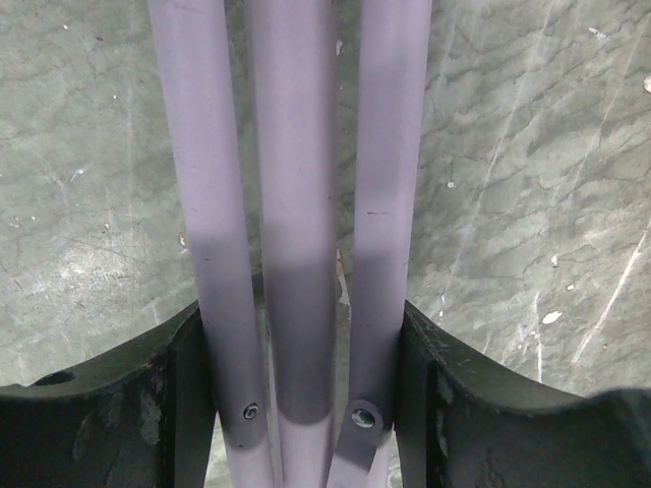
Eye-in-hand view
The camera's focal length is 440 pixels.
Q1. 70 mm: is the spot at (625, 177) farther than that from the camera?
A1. yes

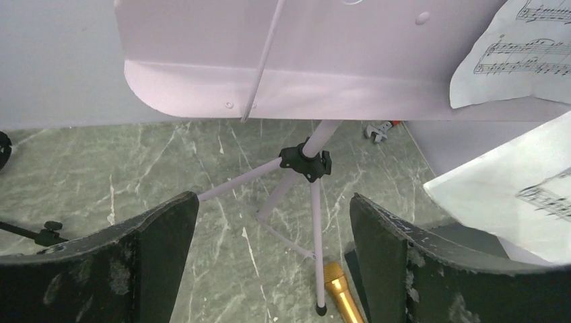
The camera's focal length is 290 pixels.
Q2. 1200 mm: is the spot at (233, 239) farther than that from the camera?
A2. no

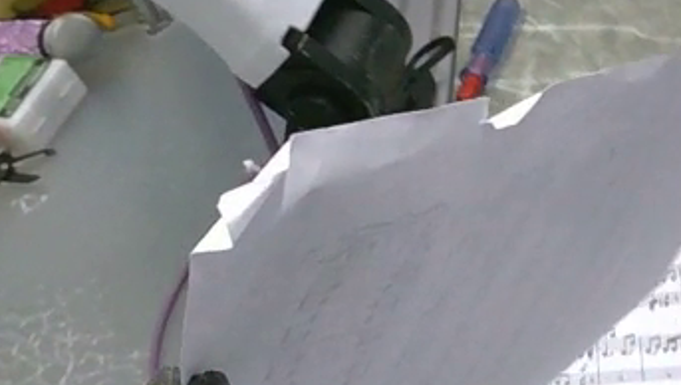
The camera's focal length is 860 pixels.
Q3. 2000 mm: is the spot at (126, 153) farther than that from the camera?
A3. no

